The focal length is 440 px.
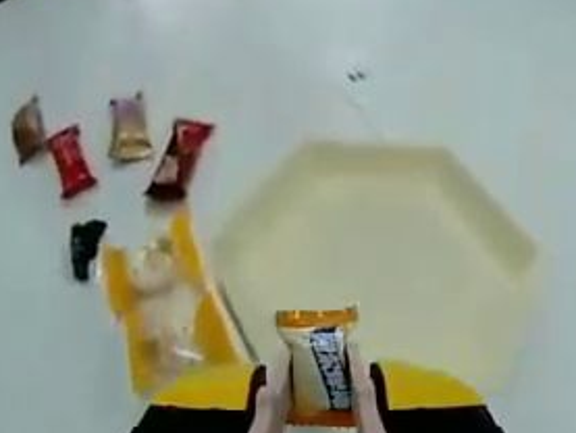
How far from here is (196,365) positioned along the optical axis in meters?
0.255

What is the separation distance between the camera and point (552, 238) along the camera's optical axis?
312 millimetres

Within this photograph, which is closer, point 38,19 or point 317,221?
point 317,221

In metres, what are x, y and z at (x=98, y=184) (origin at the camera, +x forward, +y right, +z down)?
(0.349, -0.160, -0.024)

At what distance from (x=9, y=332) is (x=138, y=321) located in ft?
0.349

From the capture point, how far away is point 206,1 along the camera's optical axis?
530mm

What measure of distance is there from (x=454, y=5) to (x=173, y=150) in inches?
17.40

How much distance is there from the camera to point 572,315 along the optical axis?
0.894 feet

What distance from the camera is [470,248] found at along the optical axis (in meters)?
0.302

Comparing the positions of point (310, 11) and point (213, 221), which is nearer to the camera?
point (213, 221)

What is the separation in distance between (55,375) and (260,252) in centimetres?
16.9

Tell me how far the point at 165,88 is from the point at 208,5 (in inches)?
7.10

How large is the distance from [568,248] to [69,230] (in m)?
0.400

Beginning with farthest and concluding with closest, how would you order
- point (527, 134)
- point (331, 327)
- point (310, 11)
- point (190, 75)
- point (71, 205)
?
point (310, 11) > point (190, 75) > point (527, 134) > point (71, 205) > point (331, 327)

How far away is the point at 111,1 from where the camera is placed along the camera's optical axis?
1.789ft

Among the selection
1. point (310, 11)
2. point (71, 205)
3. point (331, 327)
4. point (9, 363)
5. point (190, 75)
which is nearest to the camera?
point (331, 327)

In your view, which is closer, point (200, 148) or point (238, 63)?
point (200, 148)

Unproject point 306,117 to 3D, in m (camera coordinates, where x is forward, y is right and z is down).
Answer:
(0.393, 0.017, -0.089)

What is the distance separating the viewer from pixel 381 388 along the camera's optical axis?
95 mm

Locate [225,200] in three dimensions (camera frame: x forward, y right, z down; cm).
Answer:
(34.0, -4.8, -1.2)

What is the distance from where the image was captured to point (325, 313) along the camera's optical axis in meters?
0.146

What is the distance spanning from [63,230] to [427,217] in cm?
28.4

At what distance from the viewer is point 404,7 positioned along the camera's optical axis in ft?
1.715
